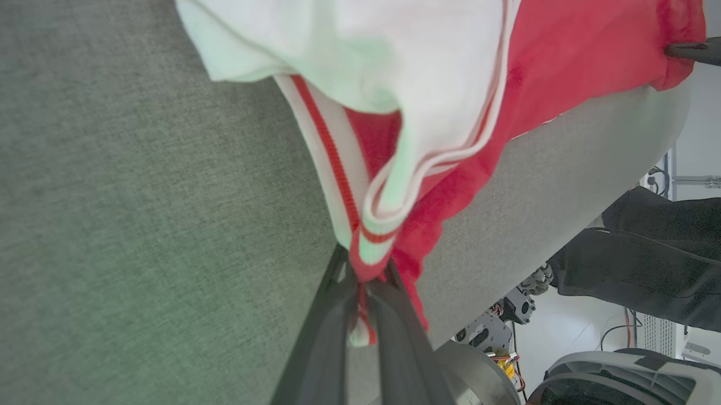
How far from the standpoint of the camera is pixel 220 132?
109 millimetres

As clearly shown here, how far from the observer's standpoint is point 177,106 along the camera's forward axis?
3.98 inches

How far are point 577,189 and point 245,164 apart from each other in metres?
0.284

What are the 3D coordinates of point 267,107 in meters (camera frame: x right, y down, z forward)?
(-0.035, -0.036, 0.116)

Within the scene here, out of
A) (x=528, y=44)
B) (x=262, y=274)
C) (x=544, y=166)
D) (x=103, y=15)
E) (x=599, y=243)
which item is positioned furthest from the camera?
(x=599, y=243)

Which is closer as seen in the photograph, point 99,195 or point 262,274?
point 99,195

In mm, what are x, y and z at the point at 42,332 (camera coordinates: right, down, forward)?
(-100, 41, 89)

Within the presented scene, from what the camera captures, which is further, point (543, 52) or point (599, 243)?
point (599, 243)

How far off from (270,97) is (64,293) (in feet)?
0.309

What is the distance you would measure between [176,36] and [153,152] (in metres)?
0.039

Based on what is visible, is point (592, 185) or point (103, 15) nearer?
point (103, 15)

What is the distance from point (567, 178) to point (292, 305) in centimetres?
25.2

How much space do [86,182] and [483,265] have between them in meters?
0.206

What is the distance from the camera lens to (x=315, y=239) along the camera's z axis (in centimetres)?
13.3

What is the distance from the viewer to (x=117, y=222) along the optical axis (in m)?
0.096

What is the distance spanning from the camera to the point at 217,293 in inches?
4.51

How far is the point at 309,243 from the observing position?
132 millimetres

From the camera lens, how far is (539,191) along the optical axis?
23.1 centimetres

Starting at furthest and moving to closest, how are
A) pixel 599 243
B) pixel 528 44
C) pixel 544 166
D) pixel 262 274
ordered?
1. pixel 599 243
2. pixel 544 166
3. pixel 528 44
4. pixel 262 274

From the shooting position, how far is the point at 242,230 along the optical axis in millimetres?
117

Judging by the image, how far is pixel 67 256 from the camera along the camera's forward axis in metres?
0.090

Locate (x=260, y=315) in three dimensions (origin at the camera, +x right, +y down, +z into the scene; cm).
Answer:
(-4.2, 4.8, 12.5)
